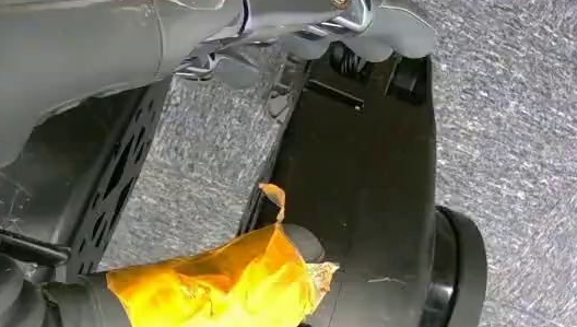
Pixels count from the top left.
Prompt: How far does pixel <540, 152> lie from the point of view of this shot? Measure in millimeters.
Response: The depth is 858 millimeters.

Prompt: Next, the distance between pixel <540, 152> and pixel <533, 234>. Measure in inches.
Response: Approximately 7.4 inches.

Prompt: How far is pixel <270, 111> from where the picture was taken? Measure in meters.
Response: It's about 0.827 meters away.

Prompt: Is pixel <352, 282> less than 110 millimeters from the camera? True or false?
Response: false

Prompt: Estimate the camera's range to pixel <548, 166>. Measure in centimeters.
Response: Close to 86.8 centimeters.

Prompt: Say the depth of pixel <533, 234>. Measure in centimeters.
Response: Depth: 93.5 centimeters.

